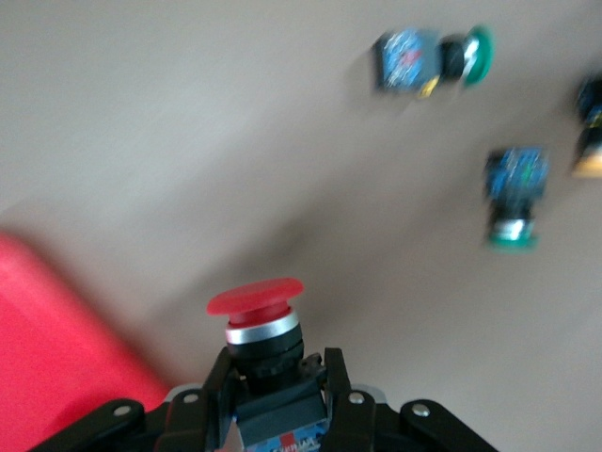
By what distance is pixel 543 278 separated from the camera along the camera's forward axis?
0.338 meters

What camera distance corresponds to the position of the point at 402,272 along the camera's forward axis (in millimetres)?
308

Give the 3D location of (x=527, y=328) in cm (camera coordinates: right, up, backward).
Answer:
(21.4, -9.4, -34.6)

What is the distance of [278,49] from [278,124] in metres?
0.052

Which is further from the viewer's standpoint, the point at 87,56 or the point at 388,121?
the point at 388,121

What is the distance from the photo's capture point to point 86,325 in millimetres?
239

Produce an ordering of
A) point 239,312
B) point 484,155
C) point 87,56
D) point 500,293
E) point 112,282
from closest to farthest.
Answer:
point 239,312
point 87,56
point 112,282
point 484,155
point 500,293

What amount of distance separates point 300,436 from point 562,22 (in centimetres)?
36.0

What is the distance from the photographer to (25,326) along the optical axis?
10.14 inches

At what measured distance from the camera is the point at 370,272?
0.303 metres

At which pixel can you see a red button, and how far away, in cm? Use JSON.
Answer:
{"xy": [256, 297], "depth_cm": 14.0}

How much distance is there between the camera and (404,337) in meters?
0.322

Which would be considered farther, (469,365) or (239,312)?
(469,365)

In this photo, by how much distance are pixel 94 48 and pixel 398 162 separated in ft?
0.749

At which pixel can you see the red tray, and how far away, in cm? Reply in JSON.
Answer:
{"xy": [56, 349], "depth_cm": 26.5}

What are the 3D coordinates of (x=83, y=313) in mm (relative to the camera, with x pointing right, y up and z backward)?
(-151, -57, -248)

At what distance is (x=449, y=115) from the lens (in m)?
0.290

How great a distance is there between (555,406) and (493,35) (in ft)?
1.188

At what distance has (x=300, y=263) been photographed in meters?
0.290
